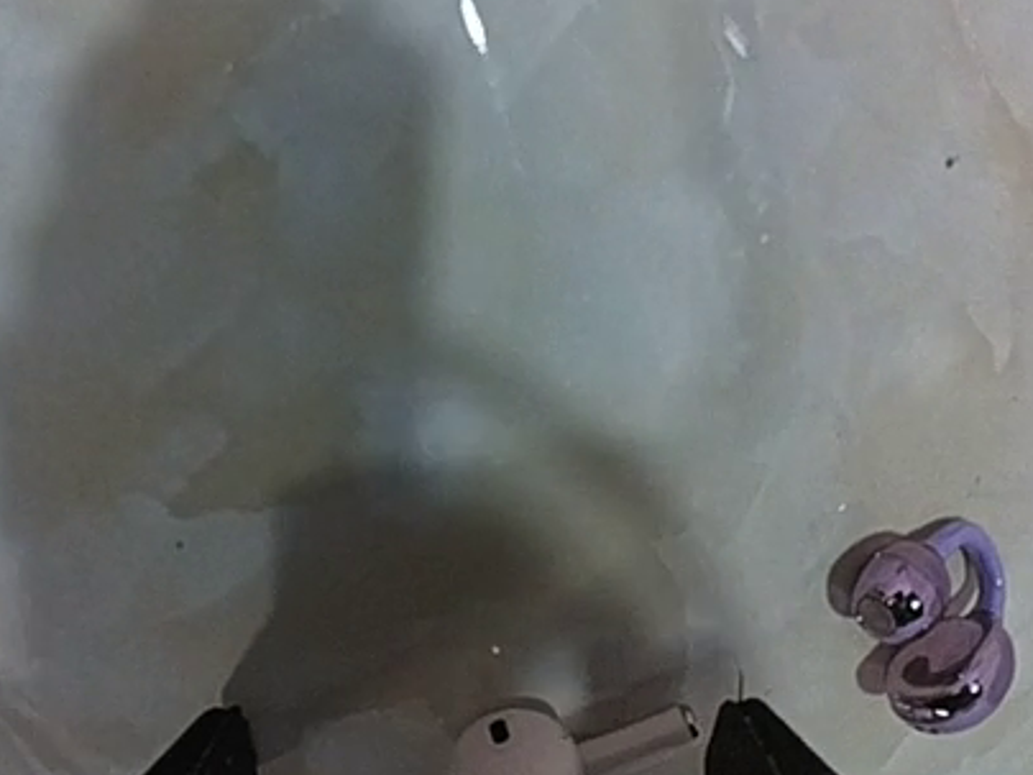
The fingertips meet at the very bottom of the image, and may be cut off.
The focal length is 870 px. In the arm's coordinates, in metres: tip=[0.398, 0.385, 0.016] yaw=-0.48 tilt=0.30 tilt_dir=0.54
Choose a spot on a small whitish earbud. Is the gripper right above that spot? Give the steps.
Small whitish earbud: at (522, 773)
Going straight down, the gripper lands at: (481, 753)
Gap right in the image ≈ 0.004 m
Gap up in the image ≈ 0.002 m
Image right, in the arm's axes = (cos(yaw), sin(yaw)) = (cos(-0.48), sin(-0.48)) = (0.887, -0.462)
Image up, in the arm's axes = (-sin(yaw), cos(yaw)) = (0.462, 0.887)
Move = gap right * image right + gap up * image up = 0.004 * (0.887, -0.462) + 0.002 * (0.462, 0.887) = (0.004, 0.000) m
Target = tip + move = (0.398, 0.385) + (0.004, 0.000) = (0.402, 0.385) m
Distance to move = sqrt(0.004^2 + 0.000^2) = 0.004 m
Lined up (within 0.02 m)? 0.004 < 0.02, so yes
